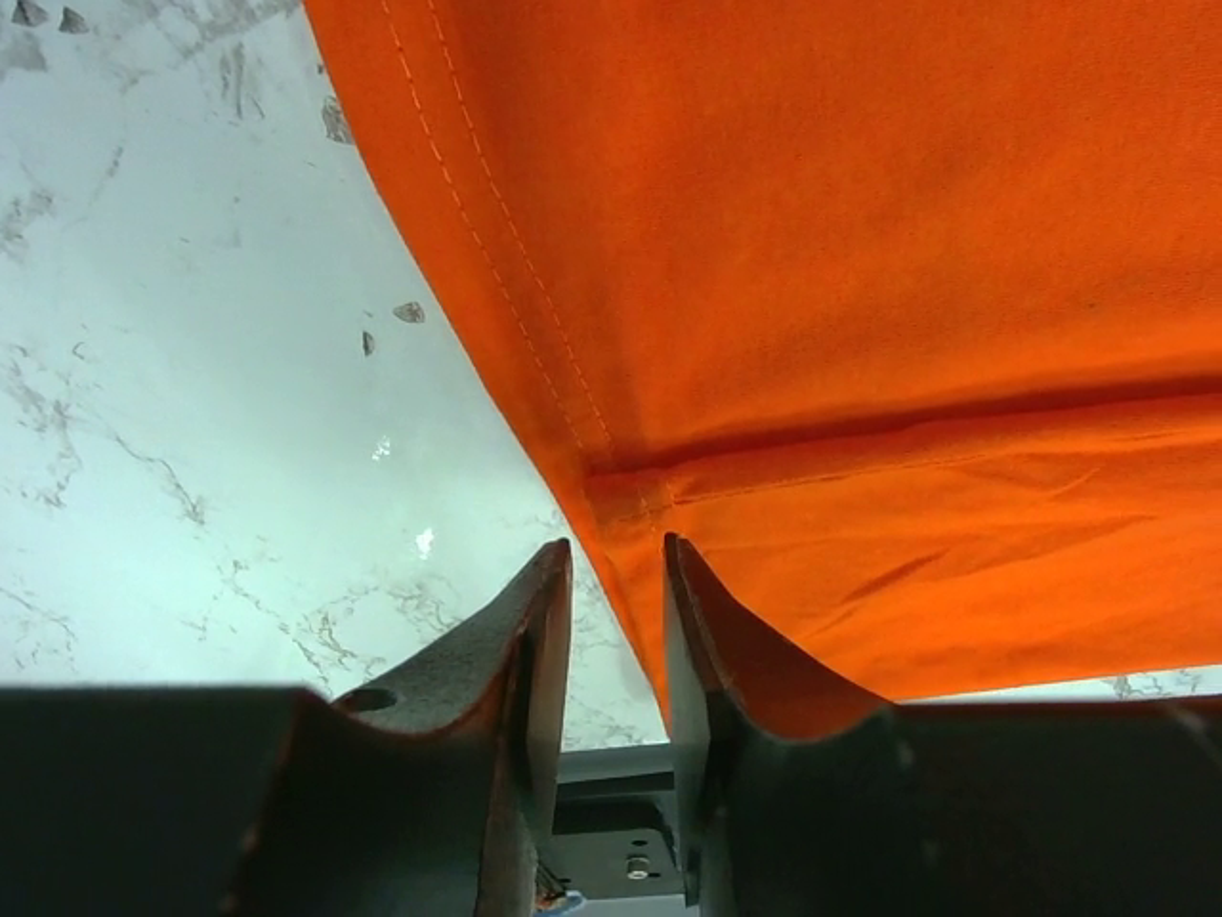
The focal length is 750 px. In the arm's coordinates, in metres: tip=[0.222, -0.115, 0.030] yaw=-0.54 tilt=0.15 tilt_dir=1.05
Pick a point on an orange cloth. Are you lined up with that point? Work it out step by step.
Orange cloth: pixel (833, 291)
Spot straight below the gripper: (614, 497)
Error right in the image ≈ 0.039 m
Error up in the image ≈ 0.049 m
Image right, in the arm's axes = (cos(yaw), sin(yaw)) = (cos(-0.54), sin(-0.54)) = (0.858, -0.514)
Image up, in the arm's axes = (-sin(yaw), cos(yaw)) = (0.514, 0.858)
Move = error right * image right + error up * image up = 0.039 * (0.858, -0.514) + 0.049 * (0.514, 0.858) = (0.059, 0.022) m
Target = tip + move = (0.222, -0.115) + (0.059, 0.022) = (0.281, -0.093) m
Length of the move = sqrt(0.059^2 + 0.022^2) = 0.063 m
Lined up (within 0.02 m)? 0.063 >= 0.02, so no
